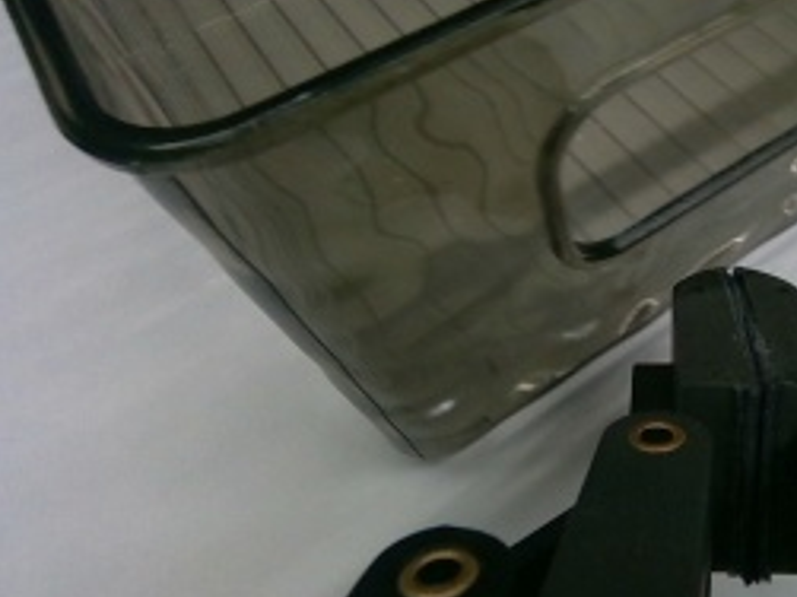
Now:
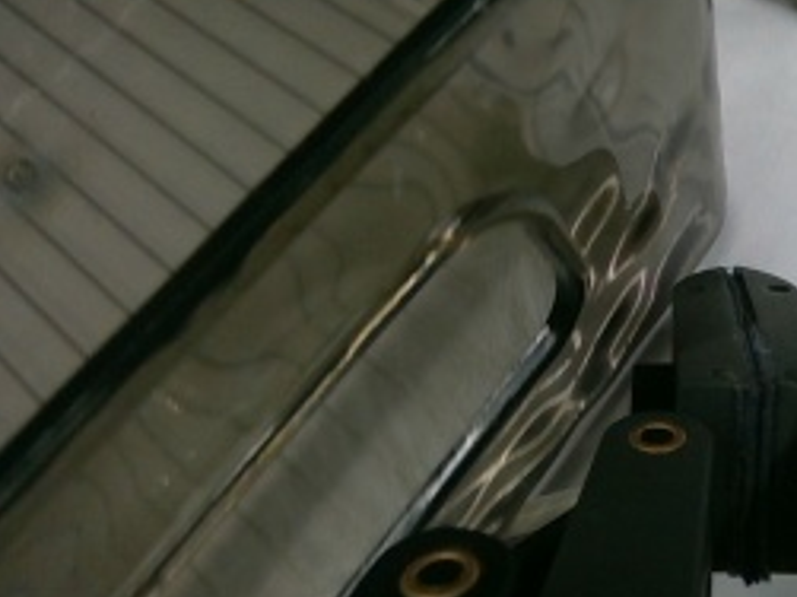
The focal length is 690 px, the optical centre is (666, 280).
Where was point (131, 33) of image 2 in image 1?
out of view
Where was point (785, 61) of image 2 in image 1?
out of view
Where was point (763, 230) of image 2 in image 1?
out of view
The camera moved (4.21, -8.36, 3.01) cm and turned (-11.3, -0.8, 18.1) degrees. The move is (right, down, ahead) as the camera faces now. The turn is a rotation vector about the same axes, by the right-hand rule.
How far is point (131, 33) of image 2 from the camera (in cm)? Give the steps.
Match in image 1: out of view, so can't triangulate
Depth by eye ≈ 15.4 cm
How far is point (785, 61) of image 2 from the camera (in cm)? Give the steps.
Match in image 1: out of view, so can't triangulate
Depth by eye ≈ 13.1 cm
